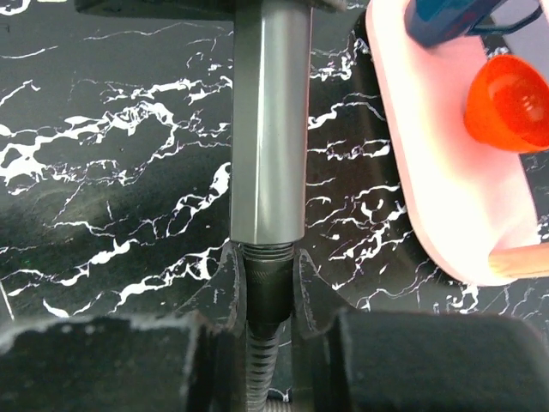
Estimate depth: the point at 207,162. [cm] The point at 207,162 sits about 30.2 cm away.
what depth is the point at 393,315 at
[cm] About 3.4 cm.
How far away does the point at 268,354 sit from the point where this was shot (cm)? It's roughly 12.3 cm from the lens.
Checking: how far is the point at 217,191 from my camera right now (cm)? I'd say 29.8 cm.
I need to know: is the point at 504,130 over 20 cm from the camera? Yes.
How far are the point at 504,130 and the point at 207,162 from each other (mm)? Around 295 mm, point to point.
